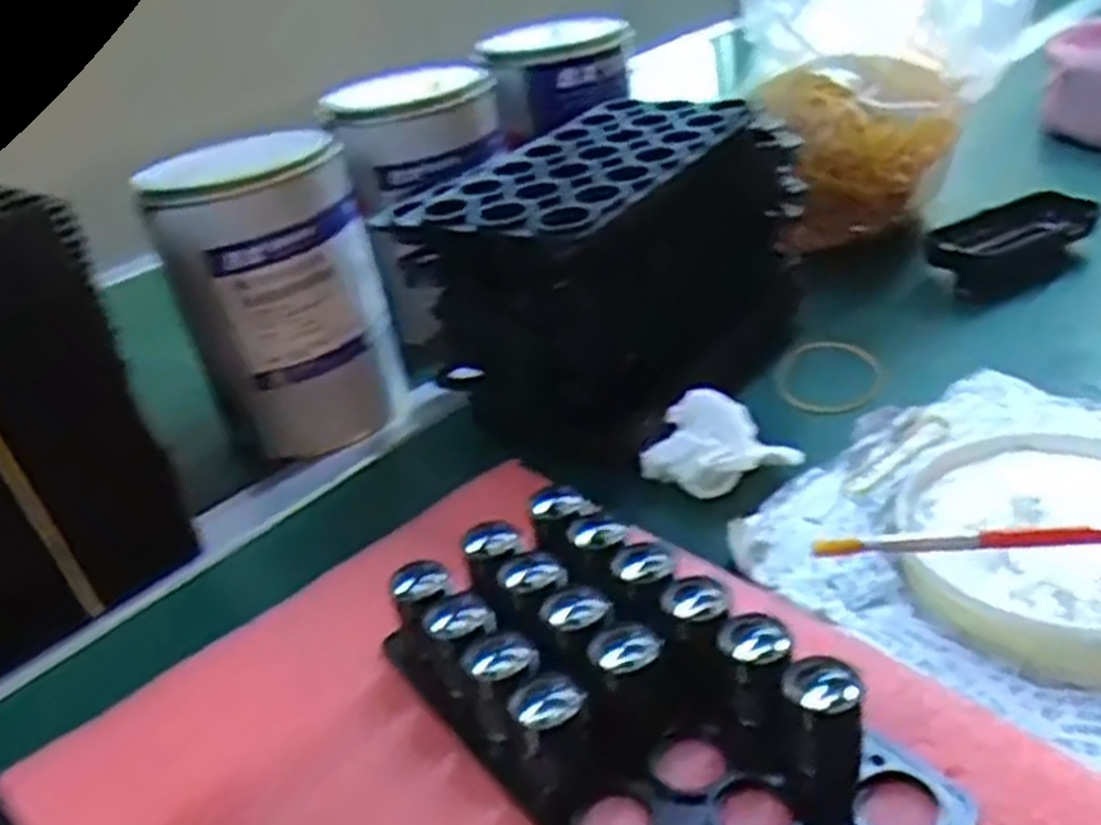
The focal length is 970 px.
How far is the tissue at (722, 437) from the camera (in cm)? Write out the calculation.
Edge pixels: (687, 391), (802, 463)
Actual size ~ 6.2 cm
Apparent size = sqrt((802 - 687)**2 + (463 - 391)**2) = 136 px
Distance = focal length * actual size / apparent size = 970 * 6.2 / 136 = 44.2 cm
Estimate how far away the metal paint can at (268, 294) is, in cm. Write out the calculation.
Edge pixels: (230, 140), (324, 454)
Actual size ~ 18.2 cm
Apparent size = sqrt((324 - 230)**2 + (454 - 140)**2) = 328 px
Distance = focal length * actual size / apparent size = 970 * 18.2 / 328 = 53.8 cm
